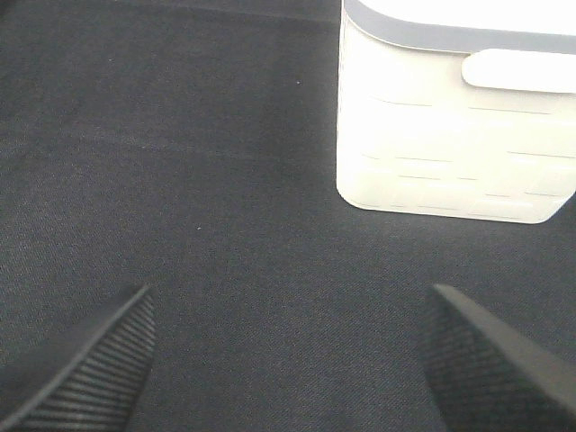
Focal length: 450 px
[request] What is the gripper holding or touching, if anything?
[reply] The gripper isn't holding anything, as the space between its fingers is empty.
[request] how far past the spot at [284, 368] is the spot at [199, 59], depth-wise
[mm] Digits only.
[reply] 220
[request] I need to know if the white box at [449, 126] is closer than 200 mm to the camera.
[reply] no
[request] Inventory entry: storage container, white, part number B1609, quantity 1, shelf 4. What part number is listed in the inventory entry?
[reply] The part number listed is B1609.
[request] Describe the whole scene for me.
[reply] A white container with a grey band near its top sits on a dark, cloth-like surface, partly cut off by the edge of the photo. Two dark, ridged gripper fingers reach in from the lower corners. The rest of the surface is mostly bare, apart from a few tiny specks and faint creases.
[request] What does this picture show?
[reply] It shows a robot gripper's two open fingers over a dark surface, with a white container at the upper right.
